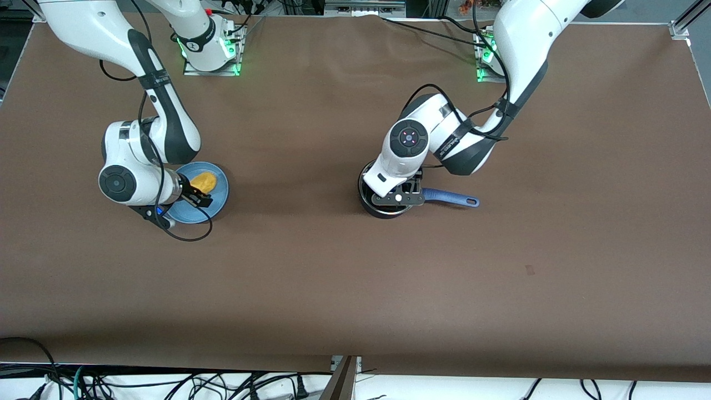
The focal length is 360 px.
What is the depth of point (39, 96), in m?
1.225
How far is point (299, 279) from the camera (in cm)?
103.3
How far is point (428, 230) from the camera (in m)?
1.082
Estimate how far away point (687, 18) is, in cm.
128.9
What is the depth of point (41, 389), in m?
0.948
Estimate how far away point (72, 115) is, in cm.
120.7
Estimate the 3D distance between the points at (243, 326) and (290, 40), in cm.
97.1
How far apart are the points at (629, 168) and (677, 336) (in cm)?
49.8
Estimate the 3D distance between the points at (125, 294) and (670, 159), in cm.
170.1
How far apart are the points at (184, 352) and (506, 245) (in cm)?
94.8
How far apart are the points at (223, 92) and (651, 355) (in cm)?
149.1
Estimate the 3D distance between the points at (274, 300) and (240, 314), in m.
0.098
